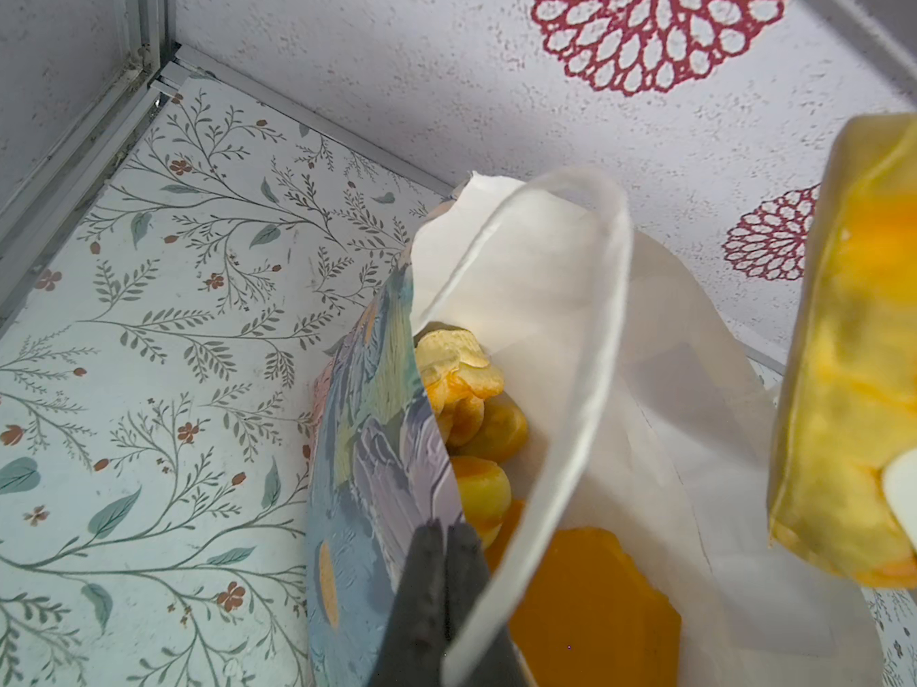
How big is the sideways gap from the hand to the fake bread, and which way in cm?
My estimate is 10.6 cm right.
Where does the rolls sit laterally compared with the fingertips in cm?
1.6 cm right or so.
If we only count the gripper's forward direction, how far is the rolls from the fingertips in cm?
It's 16.0 cm.
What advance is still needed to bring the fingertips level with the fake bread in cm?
2.5 cm in the pointing direction.
